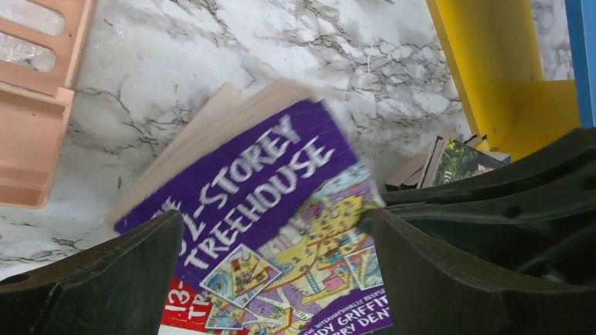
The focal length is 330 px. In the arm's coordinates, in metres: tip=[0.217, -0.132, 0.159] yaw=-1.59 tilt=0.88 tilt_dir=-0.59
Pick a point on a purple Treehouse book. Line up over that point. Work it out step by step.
Purple Treehouse book: at (271, 194)
Going straight down, the gripper lands at: (236, 197)
Gap right in the image: about 0.019 m
Gap up in the image: about 0.001 m
Image right, in the arm's axes = (cos(yaw), sin(yaw)) = (cos(-1.59), sin(-1.59)) = (-0.019, -1.000)
Image up, in the arm's axes = (-sin(yaw), cos(yaw)) = (1.000, -0.019)
Move = gap right * image right + gap up * image up = 0.019 * (-0.019, -1.000) + 0.001 * (1.000, -0.019) = (0.001, -0.019) m
Target = tip + move = (0.217, -0.132) + (0.001, -0.019) = (0.218, -0.151) m
Length of the move = sqrt(0.001^2 + (-0.019)^2) = 0.019 m
Lined up already (within 0.02 m)? 0.019 < 0.02, so yes
